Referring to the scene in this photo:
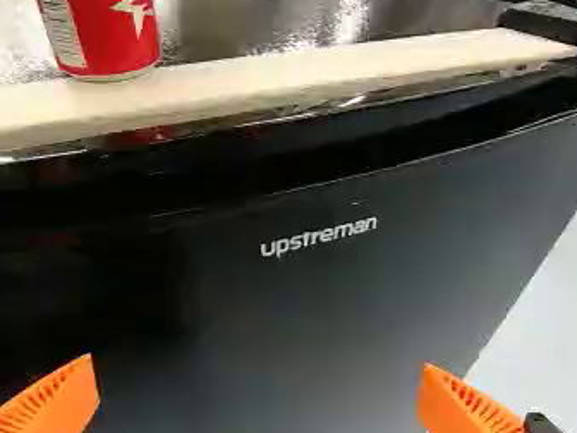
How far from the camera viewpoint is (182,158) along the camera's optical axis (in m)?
0.201

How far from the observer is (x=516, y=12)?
0.315 metres

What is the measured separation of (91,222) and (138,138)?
0.149 feet

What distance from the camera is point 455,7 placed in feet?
1.182

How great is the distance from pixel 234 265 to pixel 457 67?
172 millimetres

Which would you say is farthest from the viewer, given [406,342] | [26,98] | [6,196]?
[406,342]

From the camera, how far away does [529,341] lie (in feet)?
3.494

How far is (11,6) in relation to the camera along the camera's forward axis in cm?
34.6

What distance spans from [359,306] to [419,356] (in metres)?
0.137

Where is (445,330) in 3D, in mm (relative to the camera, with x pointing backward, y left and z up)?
(-377, -144, -106)

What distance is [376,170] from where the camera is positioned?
0.230 metres

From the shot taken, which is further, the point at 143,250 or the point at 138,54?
the point at 138,54

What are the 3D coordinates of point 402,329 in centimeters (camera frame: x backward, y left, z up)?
(-34.4, -9.6, -9.6)

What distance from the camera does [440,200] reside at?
26.4cm

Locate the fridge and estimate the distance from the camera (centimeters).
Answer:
[297,317], 27.8 centimeters

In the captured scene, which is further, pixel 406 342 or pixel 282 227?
pixel 406 342

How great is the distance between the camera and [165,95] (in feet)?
0.706

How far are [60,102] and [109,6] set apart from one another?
2.07 inches
